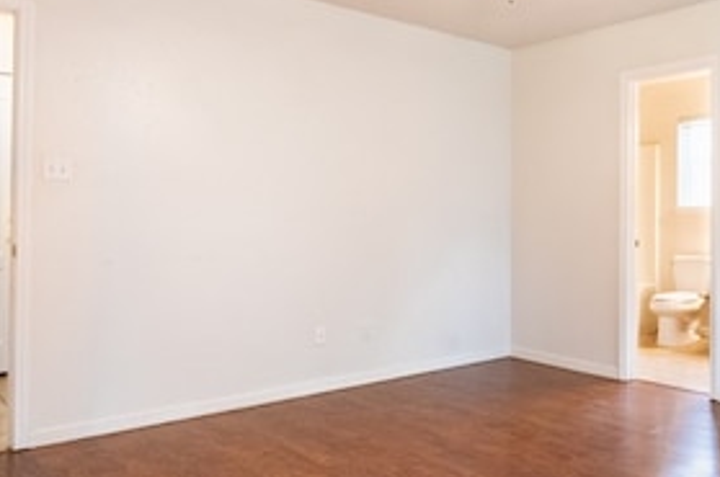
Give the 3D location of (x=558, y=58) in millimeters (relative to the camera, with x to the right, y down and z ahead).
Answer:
(1551, -1406, 5159)

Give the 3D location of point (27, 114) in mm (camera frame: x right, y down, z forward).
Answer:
(-1563, -640, 3946)

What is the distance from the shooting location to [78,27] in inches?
159

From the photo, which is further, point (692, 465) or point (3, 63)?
point (3, 63)

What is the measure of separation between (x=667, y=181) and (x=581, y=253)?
5.82 ft

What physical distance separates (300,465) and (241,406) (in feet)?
3.71

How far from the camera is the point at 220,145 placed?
4458mm

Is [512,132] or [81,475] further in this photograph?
[512,132]

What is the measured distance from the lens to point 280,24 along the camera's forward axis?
458 cm

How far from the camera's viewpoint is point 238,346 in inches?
180

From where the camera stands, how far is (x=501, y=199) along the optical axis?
5652 mm

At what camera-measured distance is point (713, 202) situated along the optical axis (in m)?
3.99

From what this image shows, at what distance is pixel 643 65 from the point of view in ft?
14.7

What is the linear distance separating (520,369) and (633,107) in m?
2.12

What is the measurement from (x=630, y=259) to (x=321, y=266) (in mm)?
2115

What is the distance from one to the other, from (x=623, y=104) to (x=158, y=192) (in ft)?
9.88

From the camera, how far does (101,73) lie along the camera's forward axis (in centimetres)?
411

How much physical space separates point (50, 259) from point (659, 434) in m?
3.25

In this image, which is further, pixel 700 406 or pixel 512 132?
pixel 512 132

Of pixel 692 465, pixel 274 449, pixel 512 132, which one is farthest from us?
pixel 512 132

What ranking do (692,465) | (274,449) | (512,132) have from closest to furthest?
(692,465)
(274,449)
(512,132)

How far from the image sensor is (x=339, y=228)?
489 cm

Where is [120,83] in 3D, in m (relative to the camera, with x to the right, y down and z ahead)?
(-1.22, -0.86, 4.16)
